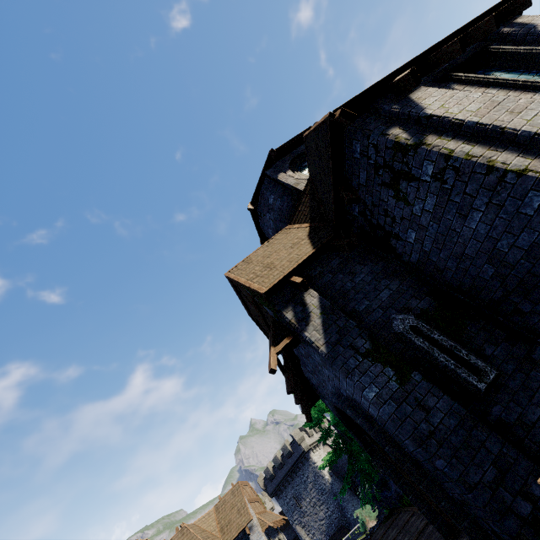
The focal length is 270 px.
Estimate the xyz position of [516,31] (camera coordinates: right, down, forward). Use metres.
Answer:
(5.37, -5.18, 5.87)

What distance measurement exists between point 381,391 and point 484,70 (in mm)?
7141

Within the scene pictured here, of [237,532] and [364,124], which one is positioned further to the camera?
[237,532]

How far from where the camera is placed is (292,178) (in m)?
11.2

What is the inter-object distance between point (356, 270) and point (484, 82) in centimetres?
441

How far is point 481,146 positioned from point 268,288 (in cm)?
460

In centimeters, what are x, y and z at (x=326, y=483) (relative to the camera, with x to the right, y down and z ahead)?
(813, 3043, 3856)

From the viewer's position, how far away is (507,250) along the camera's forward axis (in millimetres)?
4406

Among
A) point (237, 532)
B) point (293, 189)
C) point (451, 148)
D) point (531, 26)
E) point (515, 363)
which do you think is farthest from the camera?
point (237, 532)

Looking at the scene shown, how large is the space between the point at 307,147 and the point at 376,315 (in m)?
5.86

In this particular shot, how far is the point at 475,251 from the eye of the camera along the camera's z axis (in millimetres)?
4863

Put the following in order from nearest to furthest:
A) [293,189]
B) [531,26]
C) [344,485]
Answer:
[531,26], [293,189], [344,485]

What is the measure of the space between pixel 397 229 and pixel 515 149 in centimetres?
239

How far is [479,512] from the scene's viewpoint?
13.2 feet

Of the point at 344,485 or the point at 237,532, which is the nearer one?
the point at 344,485

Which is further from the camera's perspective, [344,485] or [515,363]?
[344,485]

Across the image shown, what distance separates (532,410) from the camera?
4414 millimetres

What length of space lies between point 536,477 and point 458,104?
230 inches

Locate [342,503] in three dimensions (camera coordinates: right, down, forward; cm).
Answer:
(988, 3159, 3656)

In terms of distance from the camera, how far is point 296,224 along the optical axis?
993cm

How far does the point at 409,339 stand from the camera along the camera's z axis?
5465mm

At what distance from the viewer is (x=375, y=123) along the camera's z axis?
205 inches

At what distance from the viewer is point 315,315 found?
6117mm
